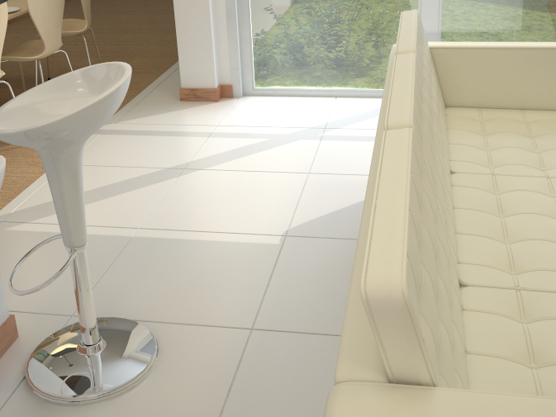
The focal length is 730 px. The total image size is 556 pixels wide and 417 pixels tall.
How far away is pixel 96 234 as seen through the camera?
135 inches

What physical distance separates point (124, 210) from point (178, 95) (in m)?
1.87

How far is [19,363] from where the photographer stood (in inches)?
102

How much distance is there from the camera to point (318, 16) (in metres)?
4.89

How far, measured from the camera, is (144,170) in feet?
13.3

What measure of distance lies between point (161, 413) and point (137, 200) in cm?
158

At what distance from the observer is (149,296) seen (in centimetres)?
293

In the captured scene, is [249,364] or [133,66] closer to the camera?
[249,364]

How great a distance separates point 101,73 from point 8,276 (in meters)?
1.20

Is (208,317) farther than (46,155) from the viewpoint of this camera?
Yes

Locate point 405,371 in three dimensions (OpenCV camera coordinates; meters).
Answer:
(0.22, 0.27, 1.28)

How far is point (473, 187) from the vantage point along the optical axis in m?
2.65

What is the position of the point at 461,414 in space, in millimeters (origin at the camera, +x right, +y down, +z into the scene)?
(293, 327, 1207)

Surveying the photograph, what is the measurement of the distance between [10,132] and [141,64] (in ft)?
14.1

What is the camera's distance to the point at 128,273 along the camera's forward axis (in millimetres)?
3093

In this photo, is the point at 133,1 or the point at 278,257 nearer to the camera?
the point at 278,257

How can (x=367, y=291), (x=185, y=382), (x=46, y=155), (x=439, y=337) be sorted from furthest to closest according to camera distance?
(x=185, y=382) → (x=46, y=155) → (x=439, y=337) → (x=367, y=291)

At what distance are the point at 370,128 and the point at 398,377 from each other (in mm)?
3336

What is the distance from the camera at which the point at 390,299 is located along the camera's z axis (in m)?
1.22

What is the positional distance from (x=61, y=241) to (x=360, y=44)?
2.53 meters

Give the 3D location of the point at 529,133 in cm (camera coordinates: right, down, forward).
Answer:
(109, -33, 315)

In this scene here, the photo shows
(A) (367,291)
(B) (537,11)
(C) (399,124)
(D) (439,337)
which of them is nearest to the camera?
(A) (367,291)

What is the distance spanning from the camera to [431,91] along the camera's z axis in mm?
2823
